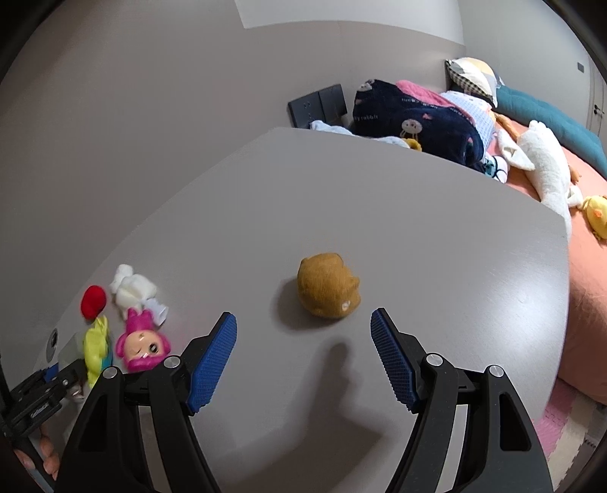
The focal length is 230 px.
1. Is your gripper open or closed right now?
Your gripper is open.
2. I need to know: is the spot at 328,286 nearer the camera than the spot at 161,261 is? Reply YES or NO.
YES
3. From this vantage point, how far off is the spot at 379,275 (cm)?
16 centimetres
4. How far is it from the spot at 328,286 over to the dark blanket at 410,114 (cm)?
44 centimetres
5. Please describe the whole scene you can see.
A grey tabletop holds a small brown rounded object near the middle, with a few colourful toys gathered on the left. Black gripper fingers with blue pads reach in from the bottom. Behind the table is a bed with a peach-coloured cover, piled with pillows, fabric and soft toys.
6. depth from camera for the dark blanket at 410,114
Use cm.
38 centimetres
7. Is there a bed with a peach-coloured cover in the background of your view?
Yes, there is.
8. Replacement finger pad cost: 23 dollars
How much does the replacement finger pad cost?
23 dollars
